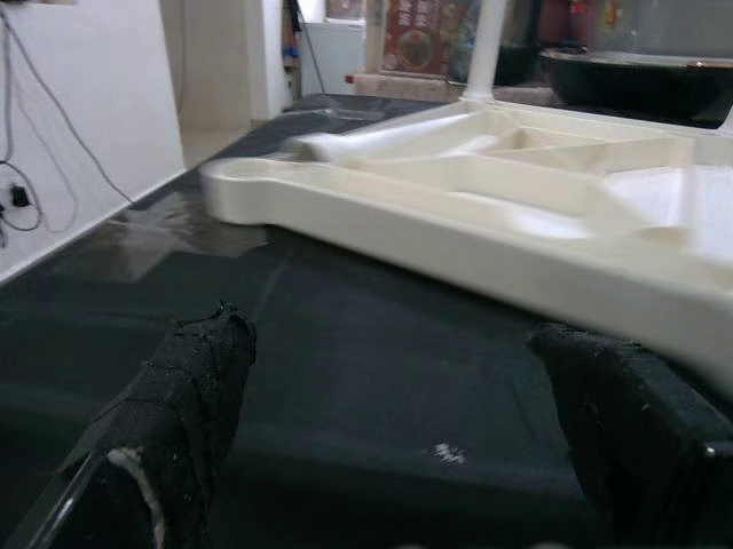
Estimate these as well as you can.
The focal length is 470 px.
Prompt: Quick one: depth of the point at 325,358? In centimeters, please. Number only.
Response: 21.3

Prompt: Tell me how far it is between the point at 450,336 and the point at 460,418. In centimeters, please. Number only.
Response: 5.3

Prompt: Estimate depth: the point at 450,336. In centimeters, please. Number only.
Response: 23.1

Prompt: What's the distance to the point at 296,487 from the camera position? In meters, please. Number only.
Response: 0.160

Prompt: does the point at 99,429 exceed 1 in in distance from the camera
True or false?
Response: true

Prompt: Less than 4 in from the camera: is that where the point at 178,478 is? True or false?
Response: true

